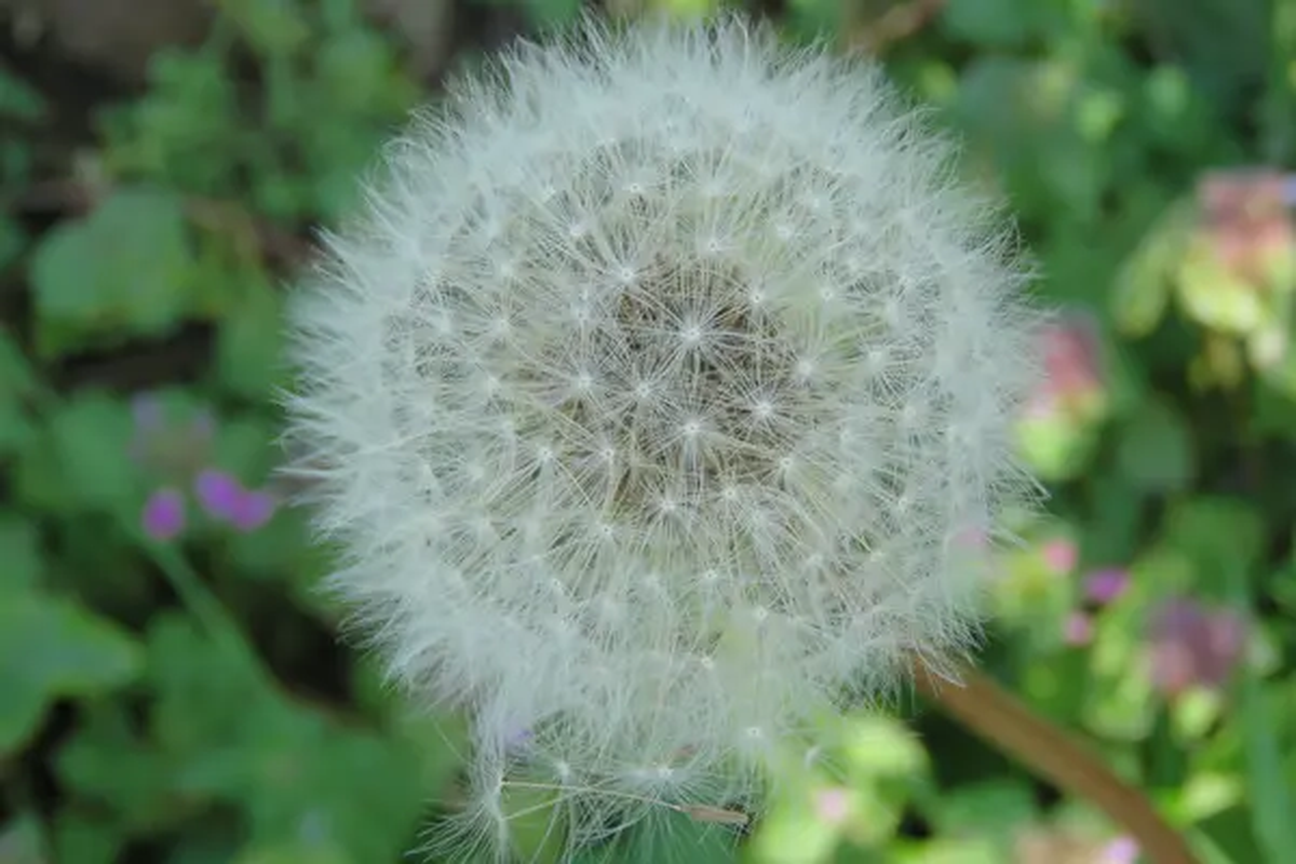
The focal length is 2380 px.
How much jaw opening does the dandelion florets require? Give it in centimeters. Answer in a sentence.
I'd put it at 4.6 cm.
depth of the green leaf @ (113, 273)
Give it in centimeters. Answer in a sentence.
The depth is 21.4 cm.
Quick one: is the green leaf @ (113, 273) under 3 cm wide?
yes
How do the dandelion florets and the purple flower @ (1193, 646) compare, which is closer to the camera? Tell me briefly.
The dandelion florets.
